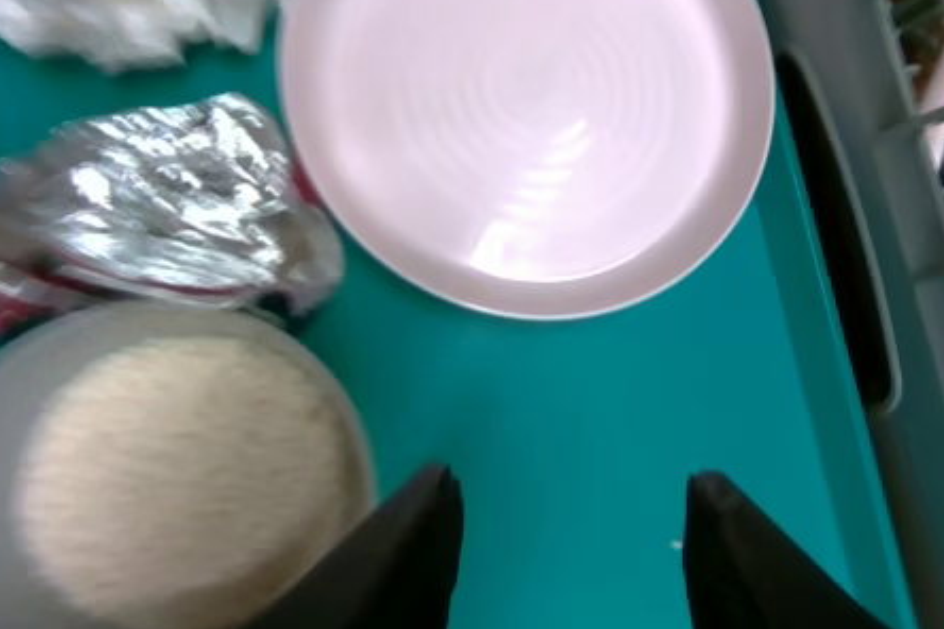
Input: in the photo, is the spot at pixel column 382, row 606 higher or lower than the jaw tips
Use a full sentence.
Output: In the photo, the spot at pixel column 382, row 606 appears lower than the jaw tips.
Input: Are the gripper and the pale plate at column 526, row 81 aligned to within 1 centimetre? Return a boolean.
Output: false
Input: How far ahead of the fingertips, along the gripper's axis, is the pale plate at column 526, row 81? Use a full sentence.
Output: Along the tool axis, the pale plate at column 526, row 81 sits beyond the tool tip by 20.2 centimetres.
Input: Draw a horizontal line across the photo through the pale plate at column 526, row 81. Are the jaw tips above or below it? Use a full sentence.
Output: The jaw tips appear below the pale plate at column 526, row 81 in the photo.
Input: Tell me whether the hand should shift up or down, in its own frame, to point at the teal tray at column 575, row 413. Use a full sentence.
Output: In the gripper's frame, pointing straight at the teal tray at column 575, row 413 requires the gripper to move down.
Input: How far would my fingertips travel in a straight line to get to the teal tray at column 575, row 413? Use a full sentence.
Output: The straight-line distance between the gripper tips and the teal tray is 17.1 centimetres.
